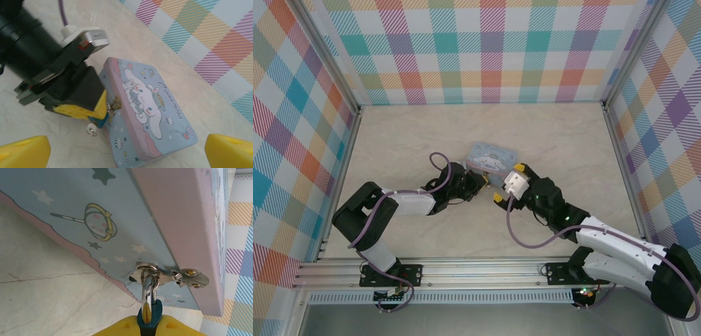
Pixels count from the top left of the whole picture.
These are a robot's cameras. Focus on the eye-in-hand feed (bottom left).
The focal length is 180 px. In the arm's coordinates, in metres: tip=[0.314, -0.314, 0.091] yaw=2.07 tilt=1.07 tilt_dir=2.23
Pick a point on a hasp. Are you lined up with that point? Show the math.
Hasp: at (180, 276)
Spot straight below the gripper: (58, 294)
Offset right in the image: about 0.011 m
Offset up in the image: about 0.027 m
Image right, in the arm's axes = (cos(yaw), sin(yaw)) = (cos(2.07), sin(2.07)) = (-0.479, 0.878)
Image up, in the arm's axes = (-sin(yaw), cos(yaw)) = (-0.878, -0.479)
Move = offset right * image right + offset up * image up = 0.011 * (-0.479, 0.878) + 0.027 * (-0.878, -0.479) = (-0.029, -0.003) m
New position = tip + move = (0.314, -0.314) + (-0.029, -0.003) = (0.285, -0.317) m
Length of the move = sqrt((-0.029)^2 + (-0.003)^2) = 0.029 m
Lined up (within 0.02 m)? 0.029 >= 0.02, so no
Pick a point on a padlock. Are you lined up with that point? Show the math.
Padlock: at (150, 309)
Spot straight below the gripper: (58, 294)
Offset right in the image: about -0.007 m (measured parallel to the ground, though from here the point appears right of the landing spot)
Offset up in the image: about 0.016 m (measured parallel to the ground, though from here the point appears below the landing spot)
Image right, in the arm's axes = (cos(yaw), sin(yaw)) = (cos(2.07), sin(2.07)) = (-0.479, 0.878)
Image up, in the arm's axes = (-sin(yaw), cos(yaw)) = (-0.878, -0.479)
Move = offset right * image right + offset up * image up = -0.007 * (-0.479, 0.878) + 0.016 * (-0.878, -0.479) = (-0.011, -0.014) m
New position = tip + move = (0.314, -0.314) + (-0.011, -0.014) = (0.303, -0.328) m
Length of the move = sqrt((-0.011)^2 + (-0.014)^2) = 0.018 m
Lined up (within 0.02 m)? 0.018 < 0.02, so yes
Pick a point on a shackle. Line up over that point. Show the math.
Shackle: at (147, 288)
Spot straight below the gripper: (58, 294)
Offset right in the image: about -0.003 m
Offset up in the image: about 0.024 m
Image right, in the arm's axes = (cos(yaw), sin(yaw)) = (cos(2.07), sin(2.07)) = (-0.479, 0.878)
Image up, in the arm's axes = (-sin(yaw), cos(yaw)) = (-0.878, -0.479)
Move = offset right * image right + offset up * image up = -0.003 * (-0.479, 0.878) + 0.024 * (-0.878, -0.479) = (-0.020, -0.014) m
New position = tip + move = (0.314, -0.314) + (-0.020, -0.014) = (0.294, -0.328) m
Length of the move = sqrt((-0.020)^2 + (-0.014)^2) = 0.024 m
Lined up before the move (within 0.02 m)? 0.024 >= 0.02, so no
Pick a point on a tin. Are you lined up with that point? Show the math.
Tin: at (84, 197)
Spot straight below the gripper: (58, 294)
Offset right in the image: about -0.025 m (measured parallel to the ground, though from here the point appears right of the landing spot)
Offset up in the image: about 0.063 m
Image right, in the arm's axes = (cos(yaw), sin(yaw)) = (cos(2.07), sin(2.07)) = (-0.479, 0.878)
Image up, in the arm's axes = (-sin(yaw), cos(yaw)) = (-0.878, -0.479)
Move = offset right * image right + offset up * image up = -0.025 * (-0.479, 0.878) + 0.063 * (-0.878, -0.479) = (-0.043, -0.052) m
New position = tip + move = (0.314, -0.314) + (-0.043, -0.052) = (0.271, -0.366) m
Length of the move = sqrt((-0.043)^2 + (-0.052)^2) = 0.067 m
Lined up (within 0.02 m)? 0.067 >= 0.02, so no
